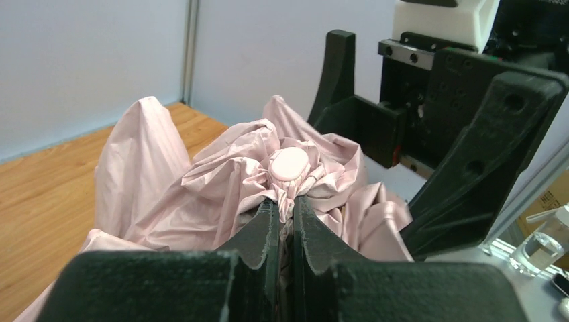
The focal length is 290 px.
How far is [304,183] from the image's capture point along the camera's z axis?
135 millimetres

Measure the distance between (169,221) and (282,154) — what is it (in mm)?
75

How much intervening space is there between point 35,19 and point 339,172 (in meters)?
0.684

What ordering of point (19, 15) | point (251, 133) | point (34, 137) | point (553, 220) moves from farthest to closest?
point (553, 220)
point (34, 137)
point (19, 15)
point (251, 133)

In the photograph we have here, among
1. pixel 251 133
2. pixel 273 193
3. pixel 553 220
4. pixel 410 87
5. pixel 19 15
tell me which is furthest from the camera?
pixel 553 220

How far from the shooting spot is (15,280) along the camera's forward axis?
40.7cm

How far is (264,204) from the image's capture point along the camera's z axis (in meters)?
0.122

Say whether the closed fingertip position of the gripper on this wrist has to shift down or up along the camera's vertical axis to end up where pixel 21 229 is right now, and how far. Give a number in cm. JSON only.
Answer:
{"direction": "down", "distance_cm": 8.9}

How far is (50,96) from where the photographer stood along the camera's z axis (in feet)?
2.016

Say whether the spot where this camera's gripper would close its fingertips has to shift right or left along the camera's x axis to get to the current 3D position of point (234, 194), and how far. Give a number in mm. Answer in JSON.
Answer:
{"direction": "left", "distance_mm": 25}

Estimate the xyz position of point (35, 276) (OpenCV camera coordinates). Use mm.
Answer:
(-371, 164, 417)

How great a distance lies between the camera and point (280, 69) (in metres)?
0.826

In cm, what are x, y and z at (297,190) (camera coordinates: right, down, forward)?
(0.4, 1.2, 13.3)

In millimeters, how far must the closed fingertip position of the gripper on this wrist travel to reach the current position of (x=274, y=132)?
36

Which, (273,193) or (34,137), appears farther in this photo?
(34,137)

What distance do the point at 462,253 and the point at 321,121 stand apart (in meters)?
0.708

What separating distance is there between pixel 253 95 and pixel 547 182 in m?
0.785

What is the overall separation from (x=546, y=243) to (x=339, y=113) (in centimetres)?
76.8

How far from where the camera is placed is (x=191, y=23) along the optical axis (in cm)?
86.8

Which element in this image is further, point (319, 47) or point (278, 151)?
point (319, 47)

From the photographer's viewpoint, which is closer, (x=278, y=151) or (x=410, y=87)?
(x=278, y=151)

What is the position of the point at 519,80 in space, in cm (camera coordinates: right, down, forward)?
(9.8, -3.6, 12.3)

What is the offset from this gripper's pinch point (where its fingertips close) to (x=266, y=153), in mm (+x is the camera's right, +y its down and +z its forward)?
(-11, -23, 1)

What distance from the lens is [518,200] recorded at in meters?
0.697

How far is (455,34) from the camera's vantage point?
0.159m

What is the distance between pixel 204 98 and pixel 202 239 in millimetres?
909

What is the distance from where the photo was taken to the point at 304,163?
5.44 inches
